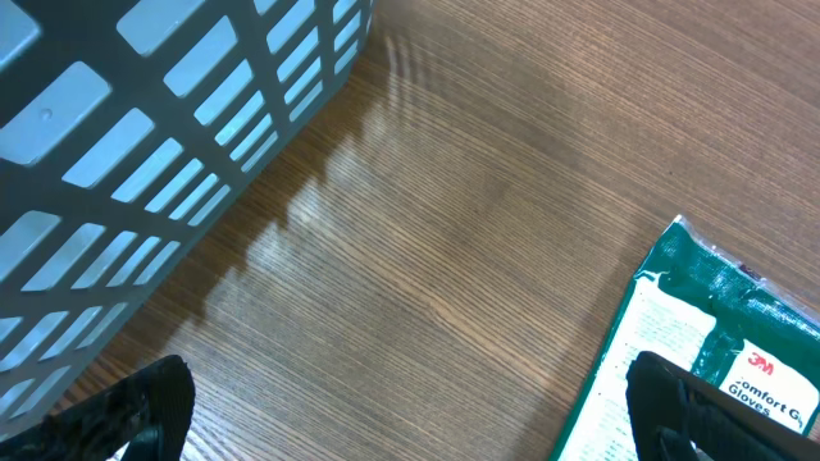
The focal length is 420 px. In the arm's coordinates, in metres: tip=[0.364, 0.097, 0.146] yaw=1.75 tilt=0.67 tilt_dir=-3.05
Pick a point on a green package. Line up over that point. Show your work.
Green package: pixel (705, 314)
Going straight down, the gripper lands at: (391, 342)
Gap right in the picture ≈ 0.195 m
Gap up in the picture ≈ 0.017 m
Picture right, in the arm's axes = (cos(yaw), sin(yaw)) = (cos(1.75), sin(1.75)) = (-0.178, 0.984)
Picture up, in the arm's axes = (-sin(yaw), cos(yaw)) = (-0.984, -0.178)
Move = gap right × picture right + gap up × picture up = 0.195 × (-0.178, 0.984) + 0.017 × (-0.984, -0.178) = (-0.051, 0.189) m
Goal = tip + move = (0.364, 0.097) + (-0.051, 0.189) = (0.313, 0.286) m
Length of the move = √((-0.051)² + 0.189²) = 0.196 m
Lined up before moving (within 0.02 m)? 0.196 ≥ 0.02, so no
